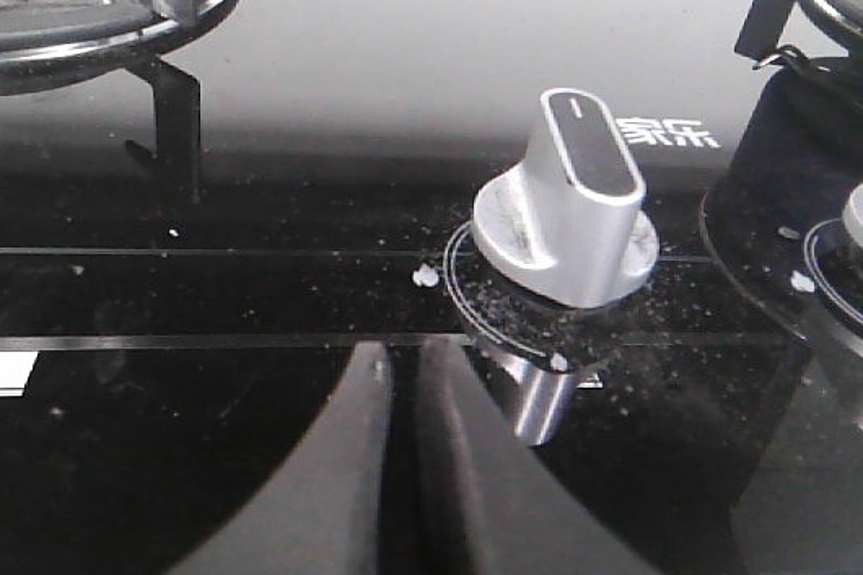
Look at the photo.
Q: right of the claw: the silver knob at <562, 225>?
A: Yes
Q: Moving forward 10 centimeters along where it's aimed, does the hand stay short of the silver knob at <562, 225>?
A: No
